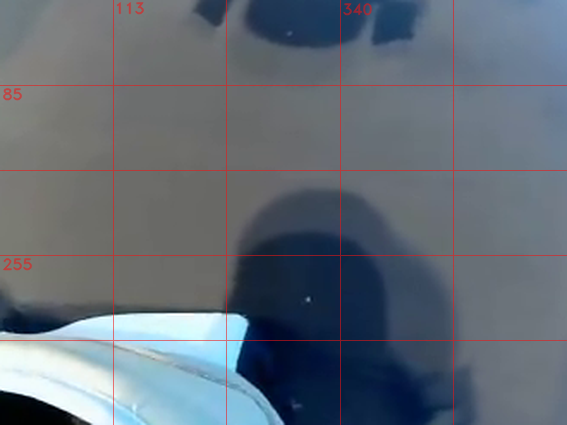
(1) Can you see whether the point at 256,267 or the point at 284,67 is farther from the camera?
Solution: point at 284,67
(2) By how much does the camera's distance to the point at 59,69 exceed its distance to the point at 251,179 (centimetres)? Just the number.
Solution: 2.8
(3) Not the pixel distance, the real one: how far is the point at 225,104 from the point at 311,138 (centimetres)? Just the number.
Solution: 4.7
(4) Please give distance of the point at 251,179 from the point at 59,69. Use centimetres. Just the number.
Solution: 15.9
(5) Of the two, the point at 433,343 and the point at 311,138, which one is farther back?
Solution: point at 311,138
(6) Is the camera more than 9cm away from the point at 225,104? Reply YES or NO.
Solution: YES
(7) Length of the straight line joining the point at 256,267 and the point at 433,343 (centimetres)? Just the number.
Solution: 8.5
